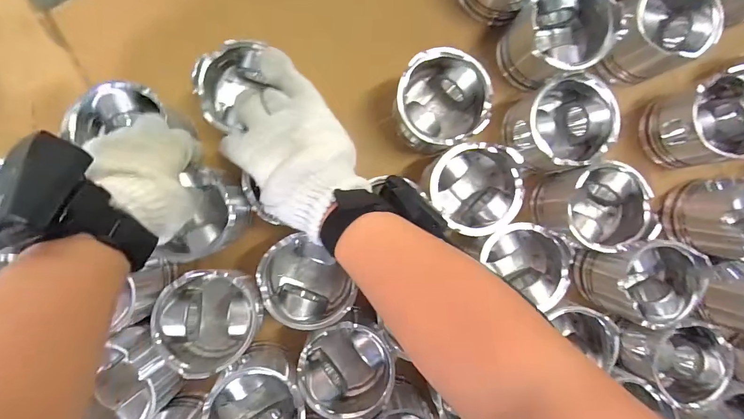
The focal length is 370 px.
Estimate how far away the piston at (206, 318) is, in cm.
35.9
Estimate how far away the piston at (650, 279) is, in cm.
41.1
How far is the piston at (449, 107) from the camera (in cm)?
38.8
